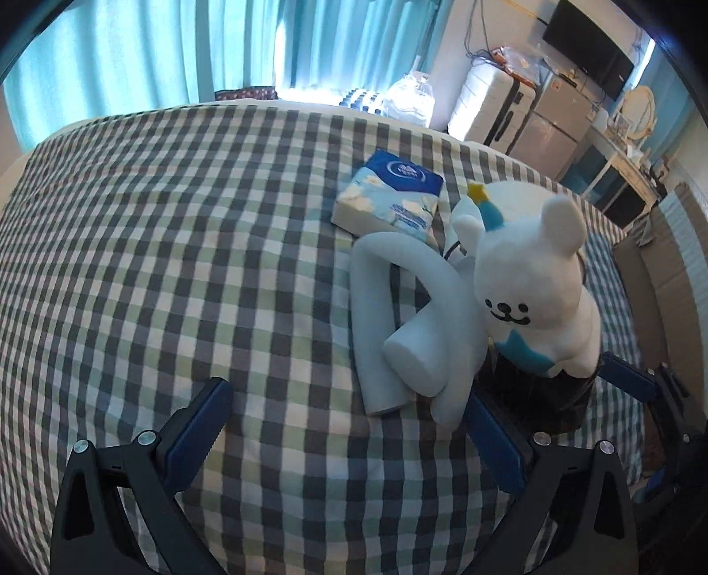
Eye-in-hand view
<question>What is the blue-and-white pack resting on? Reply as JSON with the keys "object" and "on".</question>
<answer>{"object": "blue-and-white pack", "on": "checked cloth"}</answer>
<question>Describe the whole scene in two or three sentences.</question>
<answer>A surface covered in dark and light checked cloth holds a white bear figure, a blue-and-white pack and a bent pale tube-like object. Dark gripper fingers reach in from the bottom of the view. Behind are light blue curtains, a white suitcase, a small fridge and a dark screen on the wall.</answer>
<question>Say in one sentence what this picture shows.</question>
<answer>A gripper's view of a white bear figure and a few other items on a checked cloth in a room with light blue curtains.</answer>
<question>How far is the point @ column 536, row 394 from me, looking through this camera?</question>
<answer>About 3.8 inches.</answer>
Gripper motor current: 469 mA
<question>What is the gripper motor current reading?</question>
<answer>469 mA</answer>
